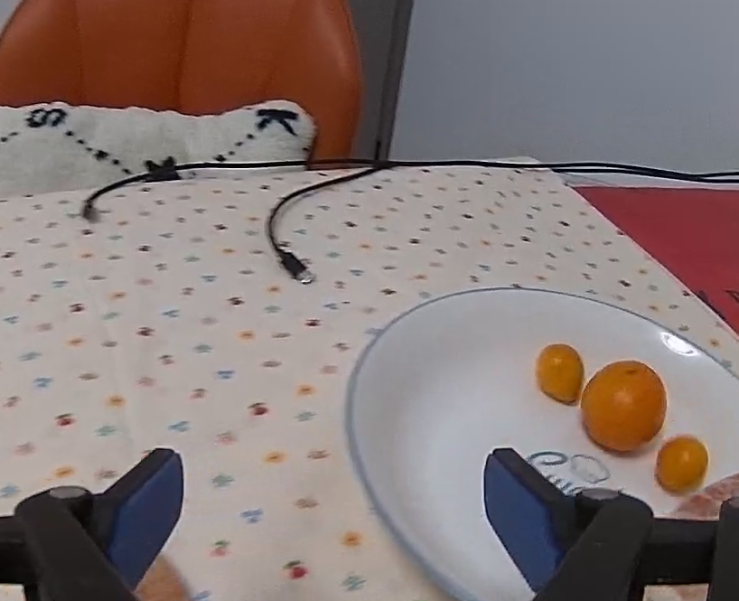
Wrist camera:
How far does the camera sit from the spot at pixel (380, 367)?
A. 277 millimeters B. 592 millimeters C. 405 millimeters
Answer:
A
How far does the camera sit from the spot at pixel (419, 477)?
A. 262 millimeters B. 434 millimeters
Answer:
A
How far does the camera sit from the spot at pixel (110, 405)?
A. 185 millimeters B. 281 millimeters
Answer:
B
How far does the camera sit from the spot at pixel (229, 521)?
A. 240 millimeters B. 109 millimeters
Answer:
A
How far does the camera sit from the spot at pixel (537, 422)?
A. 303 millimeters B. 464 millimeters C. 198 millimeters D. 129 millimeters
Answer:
A
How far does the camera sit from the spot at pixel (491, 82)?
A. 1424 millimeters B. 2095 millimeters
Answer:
A
